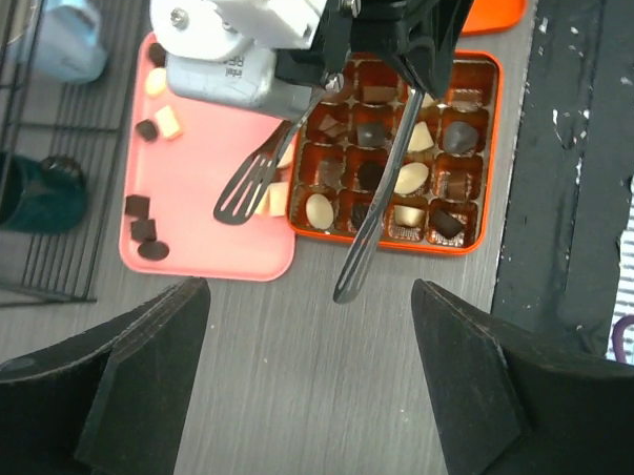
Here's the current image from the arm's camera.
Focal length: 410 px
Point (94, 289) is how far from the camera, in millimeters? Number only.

510

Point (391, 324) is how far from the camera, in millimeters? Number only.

417

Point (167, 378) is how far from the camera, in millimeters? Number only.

106

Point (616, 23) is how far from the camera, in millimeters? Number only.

390

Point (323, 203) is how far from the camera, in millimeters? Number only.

426

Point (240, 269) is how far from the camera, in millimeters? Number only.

461

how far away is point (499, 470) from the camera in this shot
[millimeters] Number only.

80

